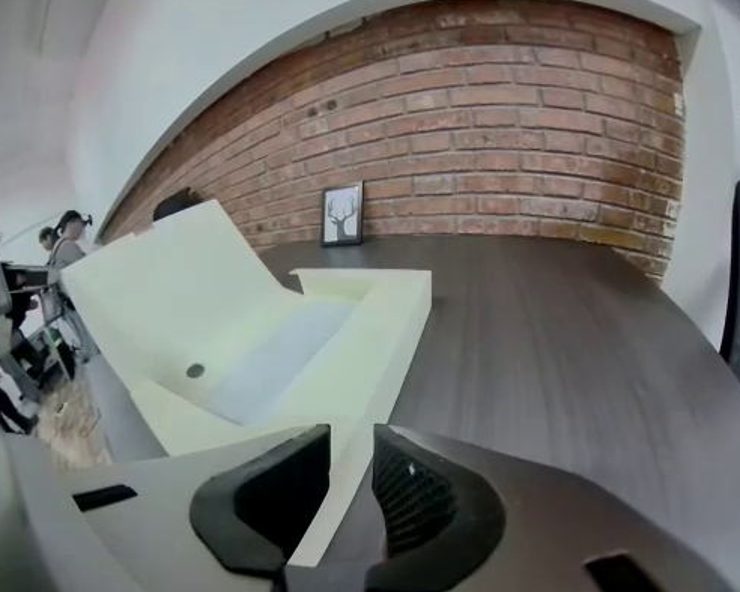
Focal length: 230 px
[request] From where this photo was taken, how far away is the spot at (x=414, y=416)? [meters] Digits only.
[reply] 0.172
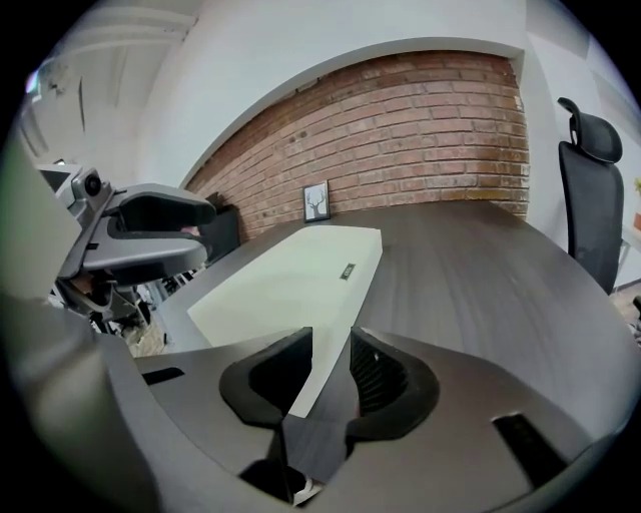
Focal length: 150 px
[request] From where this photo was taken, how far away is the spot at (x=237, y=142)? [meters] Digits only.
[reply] 0.772
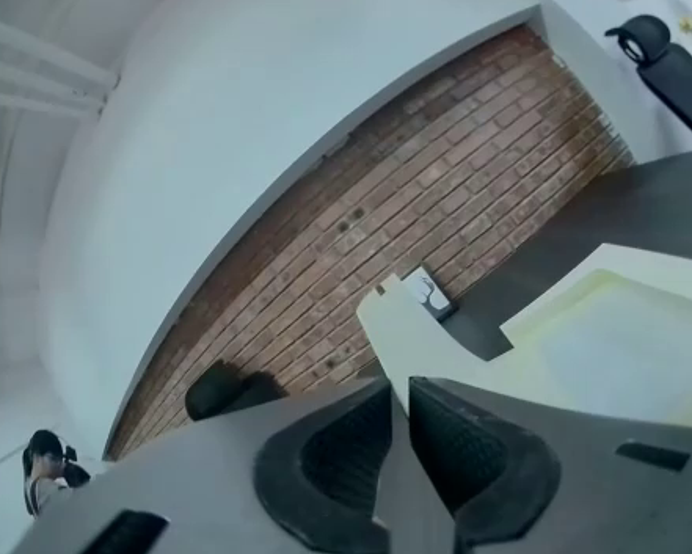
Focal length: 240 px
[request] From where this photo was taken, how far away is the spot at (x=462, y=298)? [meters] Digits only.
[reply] 0.705
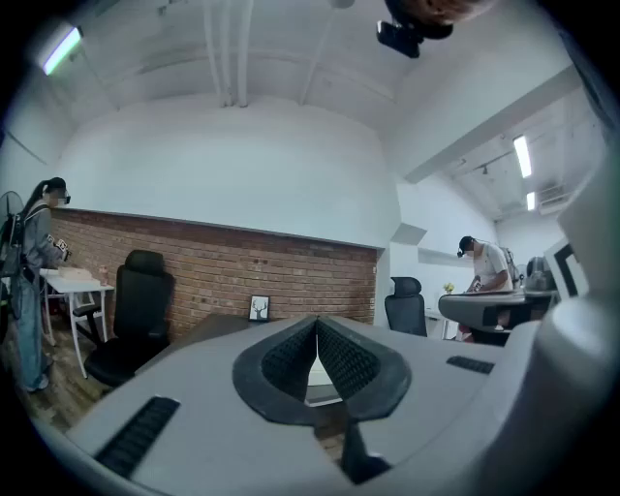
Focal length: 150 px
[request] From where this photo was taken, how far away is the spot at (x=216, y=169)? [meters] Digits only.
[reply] 0.974
